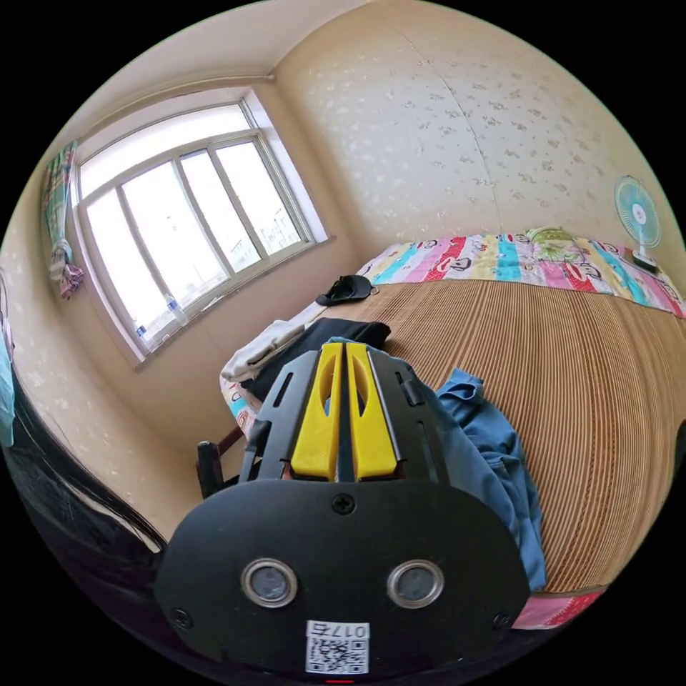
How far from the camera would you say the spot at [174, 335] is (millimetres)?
1036 mm.
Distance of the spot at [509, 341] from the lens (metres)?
0.409 m.
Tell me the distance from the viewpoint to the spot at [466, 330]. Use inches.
19.9 in.
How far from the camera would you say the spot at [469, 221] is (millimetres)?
1067 mm.
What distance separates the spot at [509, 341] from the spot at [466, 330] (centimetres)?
12.6 cm.
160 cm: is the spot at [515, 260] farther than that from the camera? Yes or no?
No.
